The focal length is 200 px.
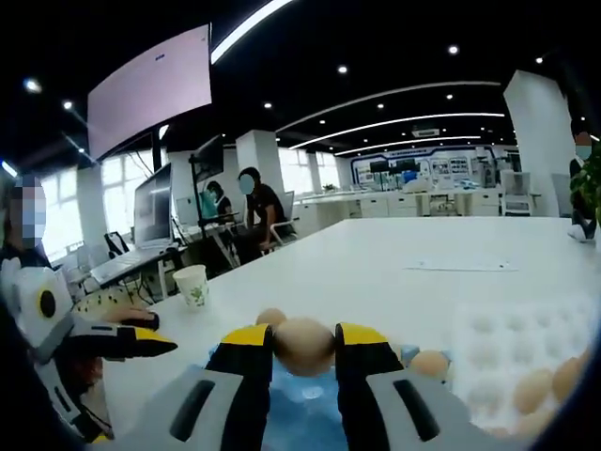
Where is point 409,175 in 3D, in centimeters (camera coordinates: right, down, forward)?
(184.7, -100.6, 299.2)

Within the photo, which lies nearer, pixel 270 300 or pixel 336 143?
pixel 270 300

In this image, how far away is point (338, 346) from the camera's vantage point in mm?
84

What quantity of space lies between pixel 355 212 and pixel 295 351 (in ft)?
12.895

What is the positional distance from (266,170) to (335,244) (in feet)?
13.146

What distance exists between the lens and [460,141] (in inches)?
161.60

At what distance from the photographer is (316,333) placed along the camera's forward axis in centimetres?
9.6

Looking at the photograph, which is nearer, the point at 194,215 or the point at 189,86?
the point at 189,86

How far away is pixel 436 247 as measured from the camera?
18.07 inches

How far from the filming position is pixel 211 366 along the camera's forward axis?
56 millimetres

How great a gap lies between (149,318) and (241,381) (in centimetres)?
35.7

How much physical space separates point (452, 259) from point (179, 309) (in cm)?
62.9

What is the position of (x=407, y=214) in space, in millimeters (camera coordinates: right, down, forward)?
(1330, -237, 2300)

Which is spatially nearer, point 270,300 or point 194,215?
point 270,300

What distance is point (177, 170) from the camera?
3.798m

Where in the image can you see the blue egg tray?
(310,413)

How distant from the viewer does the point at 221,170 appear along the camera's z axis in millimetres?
1480

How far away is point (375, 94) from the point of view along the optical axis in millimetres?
3017

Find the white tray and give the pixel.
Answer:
(526,357)
